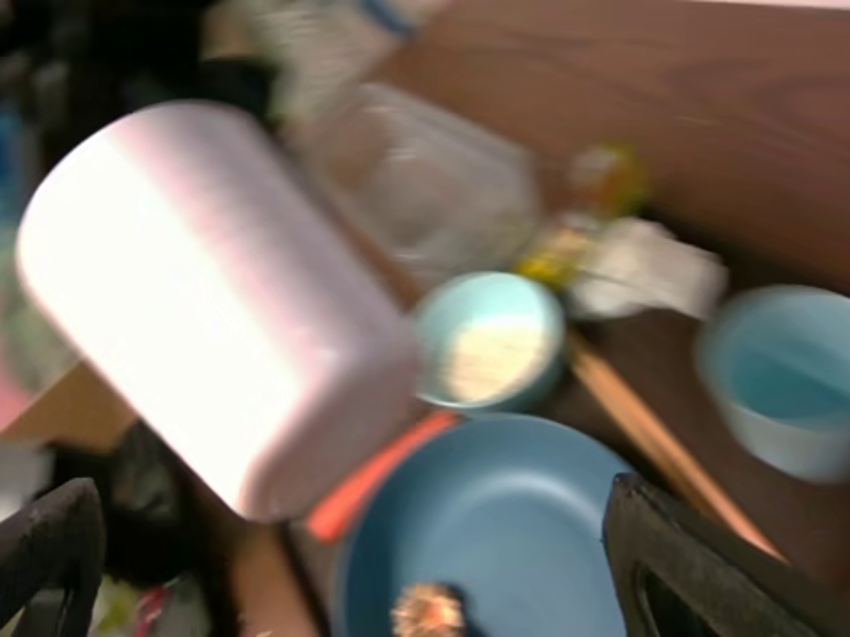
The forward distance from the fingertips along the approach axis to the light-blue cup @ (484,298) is 37 cm.
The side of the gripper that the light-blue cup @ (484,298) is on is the right.
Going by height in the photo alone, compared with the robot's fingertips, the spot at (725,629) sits lower.
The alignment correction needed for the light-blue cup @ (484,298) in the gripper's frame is 10 cm to the right and 11 cm down.
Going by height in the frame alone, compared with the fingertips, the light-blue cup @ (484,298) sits higher.
